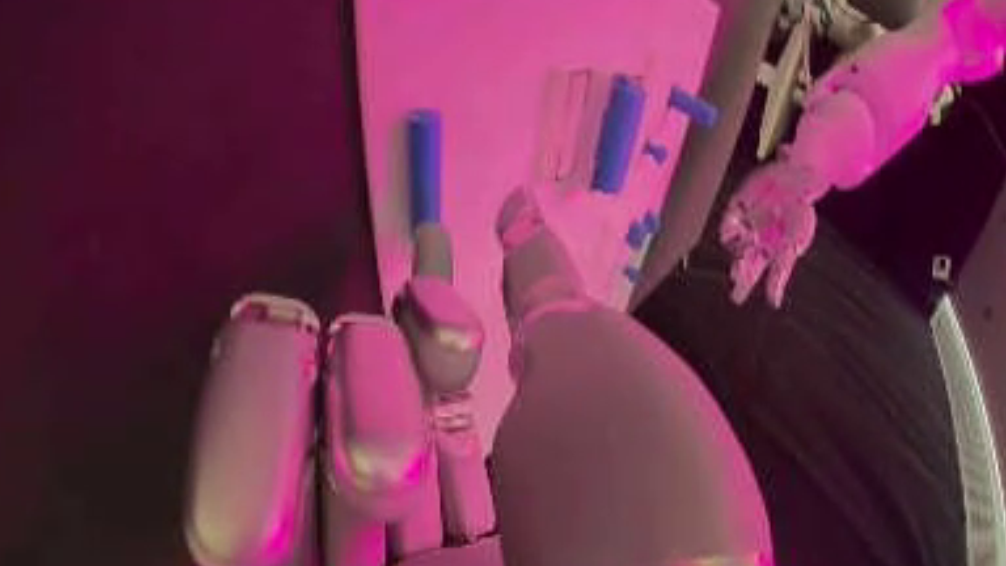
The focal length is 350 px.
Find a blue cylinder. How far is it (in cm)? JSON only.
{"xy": [622, 113], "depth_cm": 19.2}
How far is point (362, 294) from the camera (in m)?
0.161
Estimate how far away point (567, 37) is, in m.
0.167
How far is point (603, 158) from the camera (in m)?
0.215
